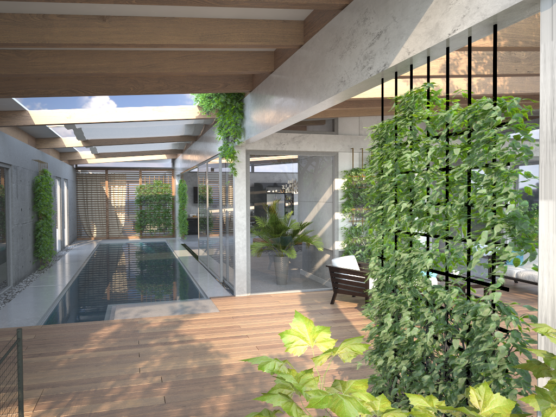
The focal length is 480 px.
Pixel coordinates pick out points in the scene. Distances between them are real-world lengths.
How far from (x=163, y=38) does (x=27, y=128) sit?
307 inches

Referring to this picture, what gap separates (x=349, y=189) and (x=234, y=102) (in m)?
2.88

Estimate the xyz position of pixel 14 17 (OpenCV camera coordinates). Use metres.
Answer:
(-2.37, -1.72, 4.33)

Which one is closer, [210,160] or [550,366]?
[550,366]

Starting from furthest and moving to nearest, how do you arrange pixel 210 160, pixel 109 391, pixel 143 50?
pixel 210 160, pixel 143 50, pixel 109 391

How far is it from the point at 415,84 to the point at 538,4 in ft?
16.3

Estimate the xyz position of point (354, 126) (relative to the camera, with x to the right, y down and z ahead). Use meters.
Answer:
(1.48, -1.59, 9.32)

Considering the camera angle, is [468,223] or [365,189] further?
[365,189]

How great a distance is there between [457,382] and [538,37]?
12.0 feet

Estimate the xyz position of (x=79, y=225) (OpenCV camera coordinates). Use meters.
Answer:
(-8.88, 0.77, 21.56)

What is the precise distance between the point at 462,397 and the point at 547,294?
2.56 feet

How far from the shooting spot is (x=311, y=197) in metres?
9.12

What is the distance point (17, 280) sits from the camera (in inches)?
394

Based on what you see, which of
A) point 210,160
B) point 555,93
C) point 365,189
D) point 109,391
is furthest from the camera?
point 210,160

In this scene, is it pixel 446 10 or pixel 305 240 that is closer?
pixel 446 10

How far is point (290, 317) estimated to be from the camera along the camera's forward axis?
7183 millimetres

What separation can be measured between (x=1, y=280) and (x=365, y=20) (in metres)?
8.48

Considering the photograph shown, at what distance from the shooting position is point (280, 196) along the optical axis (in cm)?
895

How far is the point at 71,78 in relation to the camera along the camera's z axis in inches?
260

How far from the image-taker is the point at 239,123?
7992 millimetres

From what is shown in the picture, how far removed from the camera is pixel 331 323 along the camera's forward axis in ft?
22.4

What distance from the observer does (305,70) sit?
5.02 m

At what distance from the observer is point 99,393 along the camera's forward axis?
174 inches
